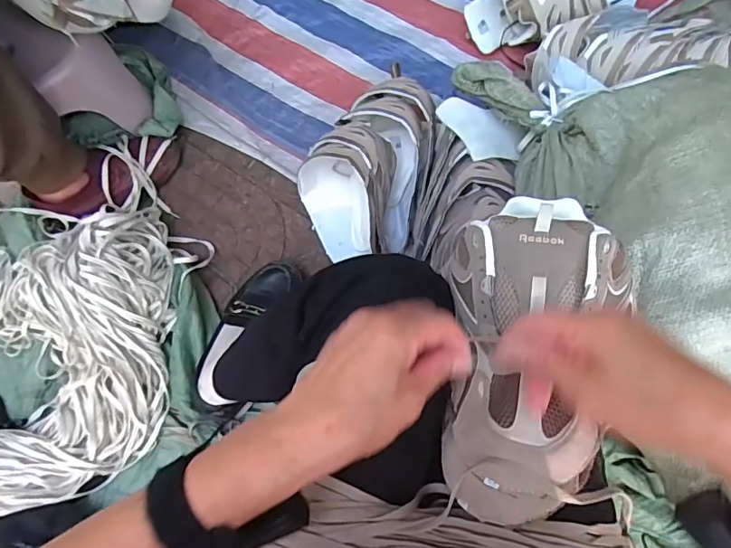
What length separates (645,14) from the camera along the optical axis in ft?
2.724

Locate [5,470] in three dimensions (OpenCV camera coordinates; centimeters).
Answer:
(-50.0, 27.5, 73.6)

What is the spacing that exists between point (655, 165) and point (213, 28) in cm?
80.7

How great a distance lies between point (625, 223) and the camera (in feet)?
1.600

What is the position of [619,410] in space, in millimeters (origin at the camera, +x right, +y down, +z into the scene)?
(130, 69, 251)

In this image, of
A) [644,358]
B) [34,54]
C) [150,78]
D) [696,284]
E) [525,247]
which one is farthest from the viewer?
[150,78]

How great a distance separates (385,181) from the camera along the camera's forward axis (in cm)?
73.8

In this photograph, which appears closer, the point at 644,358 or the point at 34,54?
the point at 644,358

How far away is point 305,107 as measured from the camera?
91.0cm

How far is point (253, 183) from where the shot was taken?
888 millimetres

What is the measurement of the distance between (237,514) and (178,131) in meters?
0.773

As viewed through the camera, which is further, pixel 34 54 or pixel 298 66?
pixel 298 66

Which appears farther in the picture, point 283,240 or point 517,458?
point 283,240

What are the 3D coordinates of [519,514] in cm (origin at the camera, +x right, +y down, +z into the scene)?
(10.8, 16.8, 34.8)

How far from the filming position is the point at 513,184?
2.301 feet

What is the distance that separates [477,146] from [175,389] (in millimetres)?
569

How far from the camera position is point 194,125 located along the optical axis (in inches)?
35.38

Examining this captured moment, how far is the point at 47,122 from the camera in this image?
27.77 inches

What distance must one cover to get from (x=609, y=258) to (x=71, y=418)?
74.2 cm

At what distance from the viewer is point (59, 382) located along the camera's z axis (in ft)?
2.610

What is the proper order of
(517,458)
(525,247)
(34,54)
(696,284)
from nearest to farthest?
(517,458)
(525,247)
(696,284)
(34,54)

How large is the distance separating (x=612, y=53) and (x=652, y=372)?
65.0 cm

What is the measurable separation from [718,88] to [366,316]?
0.495 m
